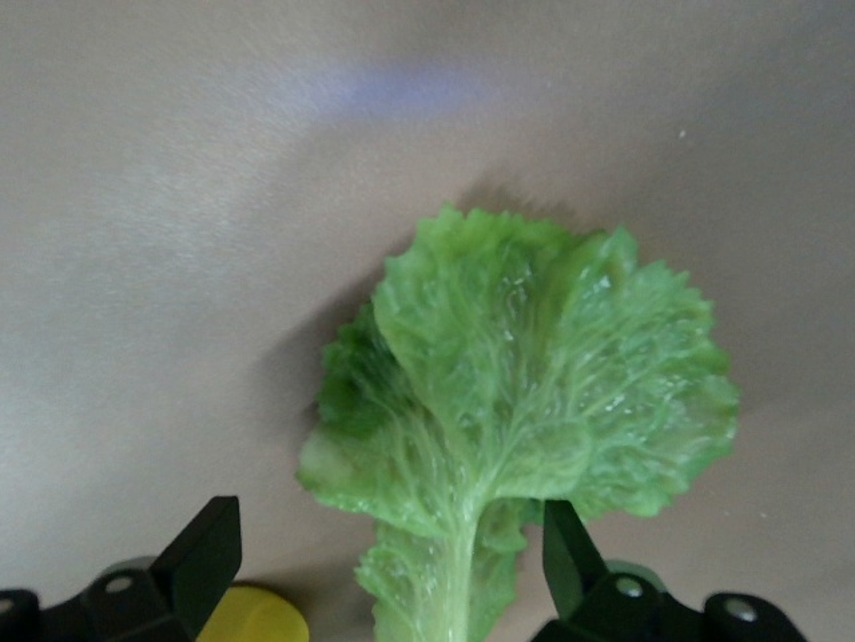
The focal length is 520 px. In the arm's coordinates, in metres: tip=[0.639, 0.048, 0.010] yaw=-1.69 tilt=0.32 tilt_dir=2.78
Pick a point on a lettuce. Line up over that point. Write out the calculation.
Lettuce: pixel (521, 367)
Going straight down, the gripper lands at: (396, 511)
Offset right in the picture ≈ 0.036 m
Offset up in the picture ≈ 0.056 m
Picture right, in the arm's axes = (cos(yaw), sin(yaw)) = (cos(-1.69), sin(-1.69)) = (-0.119, -0.993)
Picture up, in the arm's axes = (-sin(yaw), cos(yaw)) = (0.993, -0.119)
Move = offset right · picture right + offset up · picture up = 0.036 · (-0.119, -0.993) + 0.056 · (0.993, -0.119) = (0.051, -0.042) m
Target = tip + move = (0.639, 0.048) + (0.051, -0.042) = (0.690, 0.006) m
Distance to move = √(0.051² + (-0.042)²) = 0.066 m
Already lined up (within 0.02 m)? 0.066 ≥ 0.02, so no
